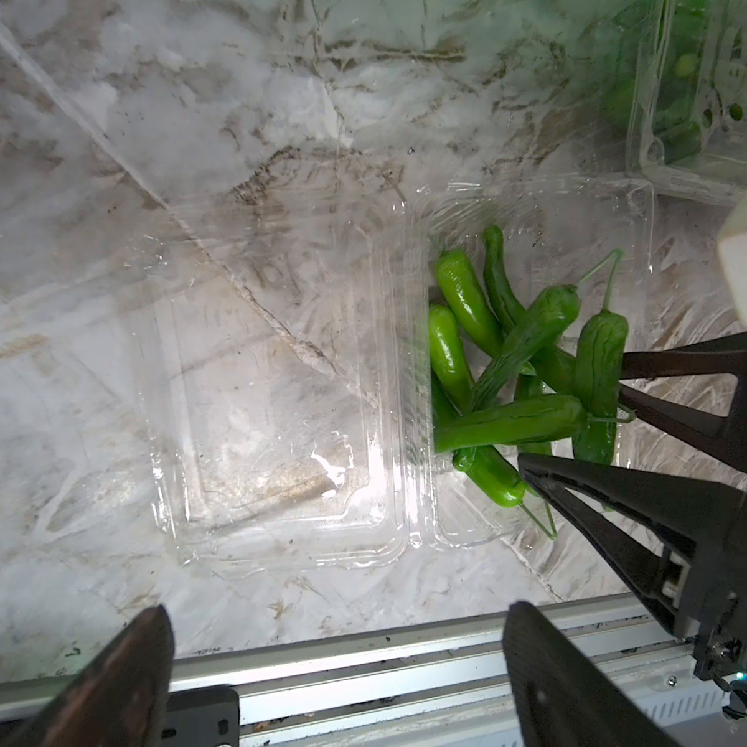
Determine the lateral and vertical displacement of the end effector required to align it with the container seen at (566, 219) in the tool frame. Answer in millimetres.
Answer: right by 143 millimetres and up by 56 millimetres
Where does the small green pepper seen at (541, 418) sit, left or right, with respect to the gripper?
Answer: right
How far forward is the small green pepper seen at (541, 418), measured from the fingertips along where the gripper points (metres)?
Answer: 0.112 metres
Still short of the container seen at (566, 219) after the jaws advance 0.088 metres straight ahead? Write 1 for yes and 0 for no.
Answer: 1
